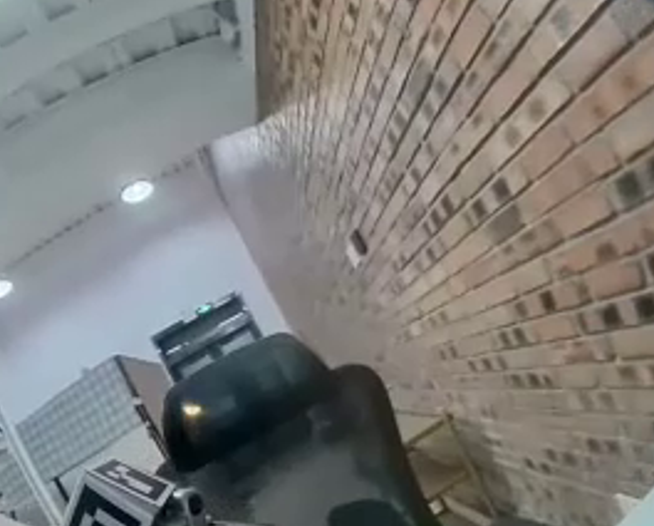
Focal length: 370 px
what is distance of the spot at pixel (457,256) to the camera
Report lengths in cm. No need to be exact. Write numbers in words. Ninety-two centimetres
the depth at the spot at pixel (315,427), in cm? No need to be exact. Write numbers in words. Sixty-seven centimetres
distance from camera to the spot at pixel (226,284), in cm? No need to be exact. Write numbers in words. Six hundred ten centimetres
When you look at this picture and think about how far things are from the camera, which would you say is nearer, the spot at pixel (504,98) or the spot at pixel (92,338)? The spot at pixel (504,98)
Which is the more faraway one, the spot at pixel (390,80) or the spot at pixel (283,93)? The spot at pixel (283,93)
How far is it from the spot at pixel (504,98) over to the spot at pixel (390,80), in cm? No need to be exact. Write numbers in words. Thirty-six centimetres
